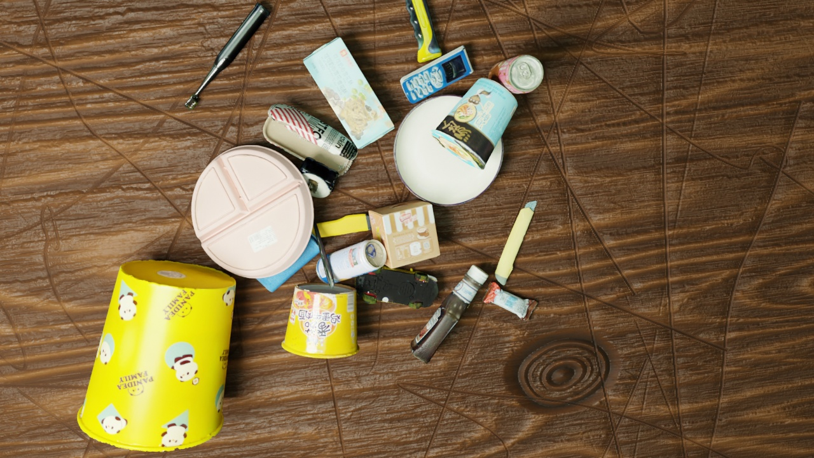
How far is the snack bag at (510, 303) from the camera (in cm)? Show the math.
Endpoints: (487, 291), (533, 311)
Actual size ≈ 9.5 cm
Apparent size = sqrt((533 - 487)^2 + (311 - 291)^2) = 50 px
Focal length ≈ 580 px
Depth = focal length * actual size / apparent size = 580 * 9.5 / 50 = 110.2 cm
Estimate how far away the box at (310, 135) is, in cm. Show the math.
Endpoints: (267, 114), (355, 159)
Actual size ≈ 16.8 cm
Apparent size = sqrt((355 - 267)^2 + (159 - 114)^2) = 99 px
Depth = focal length * actual size / apparent size = 580 * 16.8 / 99 = 98.4 cm
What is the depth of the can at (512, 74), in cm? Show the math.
Endpoints: (488, 74), (544, 74)
Actual size ≈ 9.0 cm
Apparent size = 544 - 488 = 56 px
Depth = focal length * actual size / apparent size = 580 * 9.0 / 56 = 93.2 cm
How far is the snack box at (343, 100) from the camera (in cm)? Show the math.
Endpoints: (319, 47), (377, 140)
Actual size ≈ 18.5 cm
Apparent size = sqrt((377 - 319)^2 + (140 - 47)^2) = 110 px
Depth = focal length * actual size / apparent size = 580 * 18.5 / 110 = 97.5 cm
